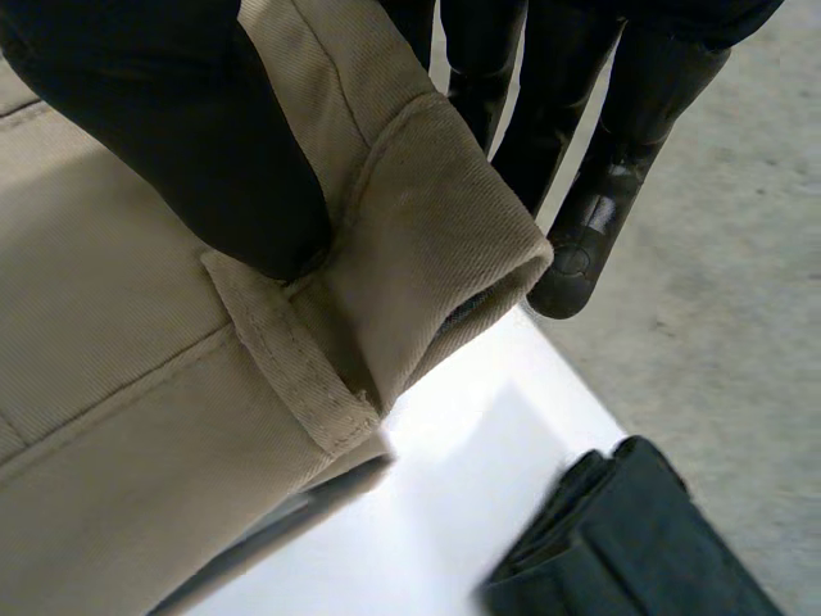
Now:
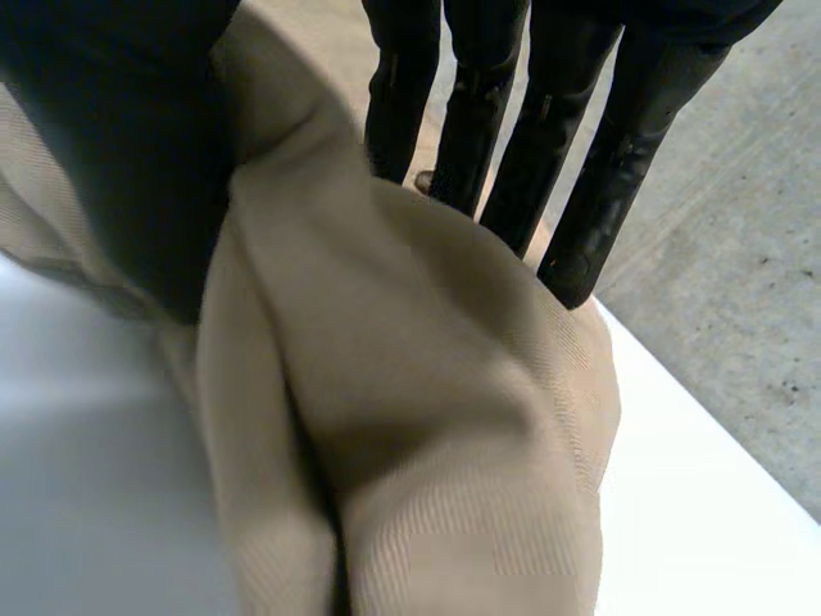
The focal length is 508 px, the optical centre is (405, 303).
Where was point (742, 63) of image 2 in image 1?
out of view
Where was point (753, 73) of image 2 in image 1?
out of view
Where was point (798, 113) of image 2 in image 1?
out of view
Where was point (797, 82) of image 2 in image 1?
out of view
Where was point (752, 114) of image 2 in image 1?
out of view
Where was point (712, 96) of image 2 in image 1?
out of view
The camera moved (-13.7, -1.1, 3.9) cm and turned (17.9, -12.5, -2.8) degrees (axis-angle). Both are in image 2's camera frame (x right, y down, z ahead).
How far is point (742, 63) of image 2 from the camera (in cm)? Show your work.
Match in image 1: out of view, so can't triangulate
Estimated depth ≈ 55.3 cm
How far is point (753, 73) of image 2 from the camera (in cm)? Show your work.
Match in image 1: out of view, so can't triangulate
Estimated depth ≈ 54.6 cm
